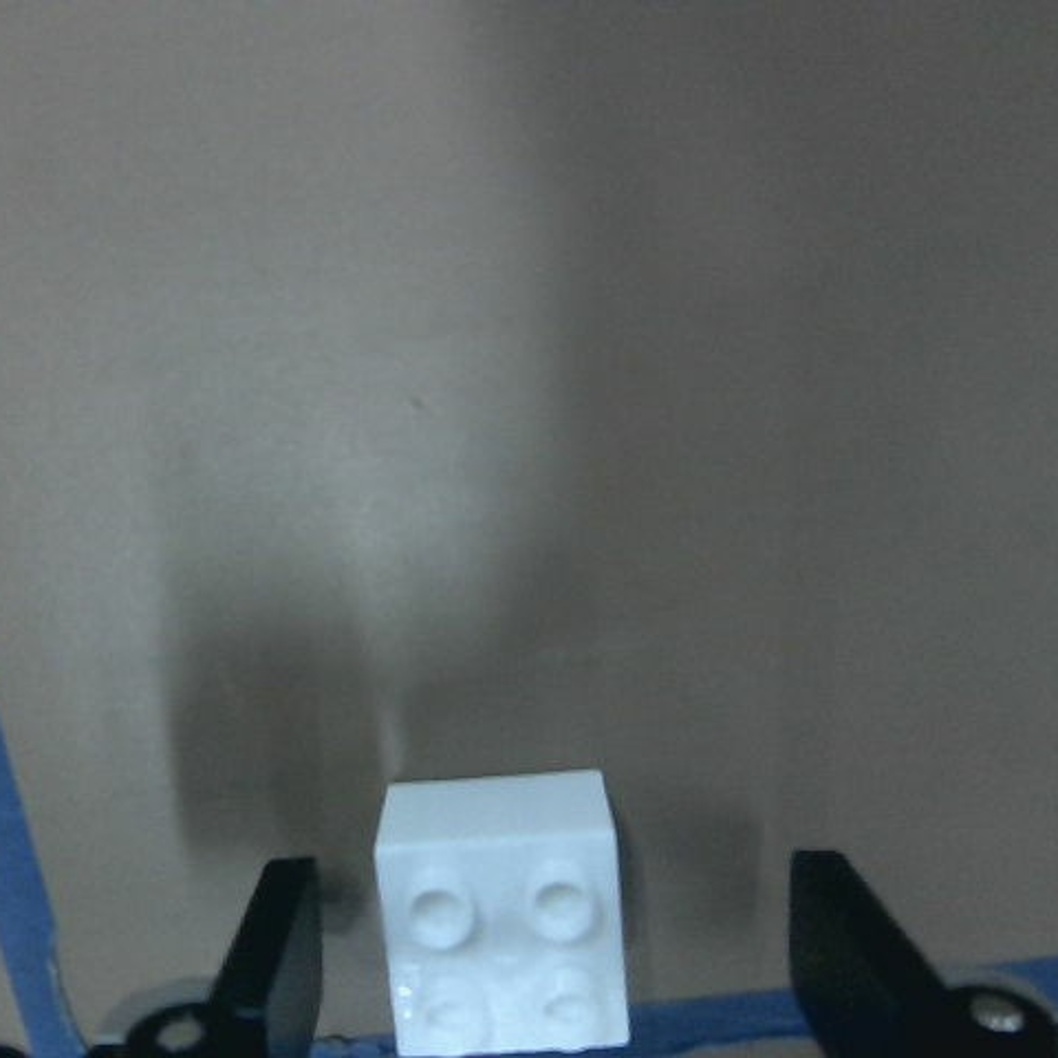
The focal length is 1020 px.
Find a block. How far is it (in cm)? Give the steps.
Location: (497, 869)
Opposite edges: (384, 924), (617, 908)
Size in the image = √((617 - 384)² + (924 - 908)²) = 234 px
True size ≈ 3.3 cm
Depth = focal length × true size / size in the image = 1020 × 3.3 / 234 = 14.4 cm
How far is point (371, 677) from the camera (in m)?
0.153
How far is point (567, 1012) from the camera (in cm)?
14.3
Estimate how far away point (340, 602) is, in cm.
15.1
